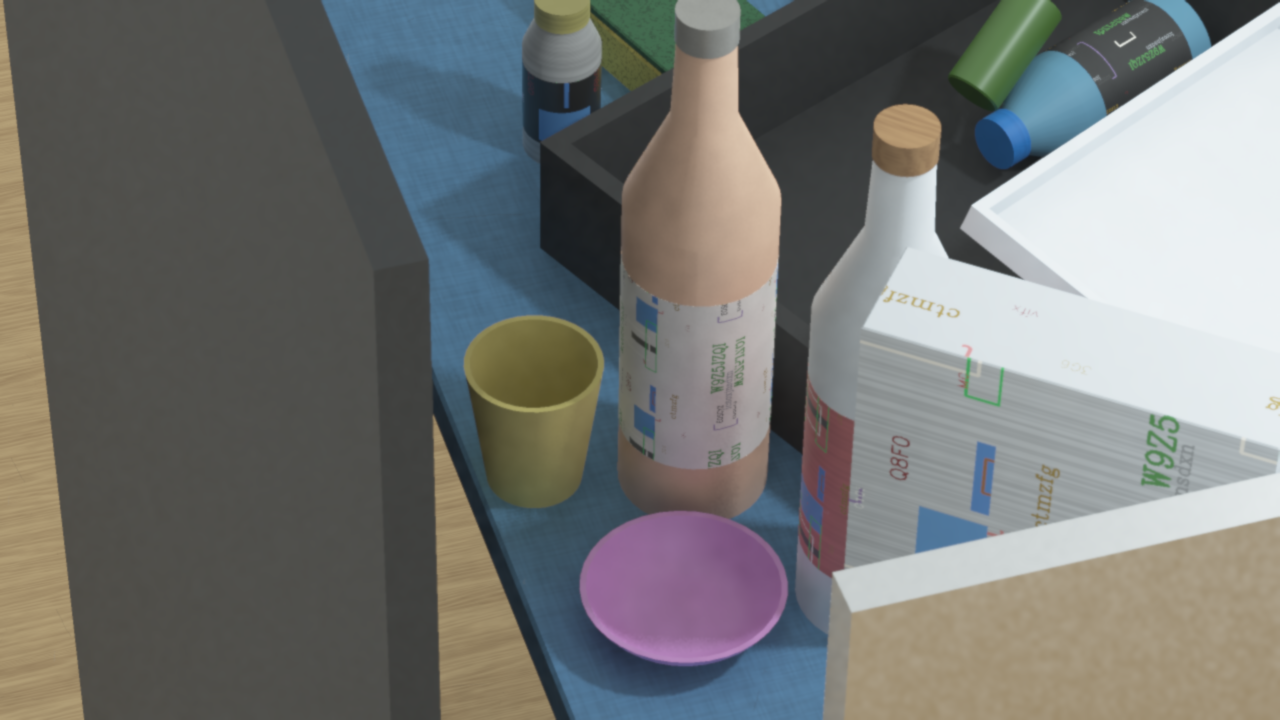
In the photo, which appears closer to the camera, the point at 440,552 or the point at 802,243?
the point at 802,243

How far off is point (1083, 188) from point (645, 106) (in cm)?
27.5

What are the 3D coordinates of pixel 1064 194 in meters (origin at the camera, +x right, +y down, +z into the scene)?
(0.208, -0.081, 2.090)

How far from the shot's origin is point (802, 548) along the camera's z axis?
81.57 inches

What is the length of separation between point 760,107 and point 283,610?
57.7 centimetres

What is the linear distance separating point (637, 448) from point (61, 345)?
1.844 ft

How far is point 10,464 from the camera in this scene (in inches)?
135.54

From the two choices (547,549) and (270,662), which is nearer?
(270,662)

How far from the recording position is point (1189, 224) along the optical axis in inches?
82.89

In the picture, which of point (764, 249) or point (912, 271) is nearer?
point (912, 271)

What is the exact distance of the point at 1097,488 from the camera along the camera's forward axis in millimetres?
1791

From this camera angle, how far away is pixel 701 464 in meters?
2.11

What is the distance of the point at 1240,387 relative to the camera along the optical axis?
69.34 inches

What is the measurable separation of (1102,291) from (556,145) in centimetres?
33.4

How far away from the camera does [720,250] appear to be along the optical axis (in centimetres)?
201.1

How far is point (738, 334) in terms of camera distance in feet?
6.74

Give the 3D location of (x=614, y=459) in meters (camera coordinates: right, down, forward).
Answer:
(-0.013, 0.051, 2.171)

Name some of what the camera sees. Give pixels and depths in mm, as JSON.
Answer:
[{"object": "bottle", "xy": [1091, 78], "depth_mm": 2305}, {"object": "cup", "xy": [534, 406], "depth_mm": 2163}]
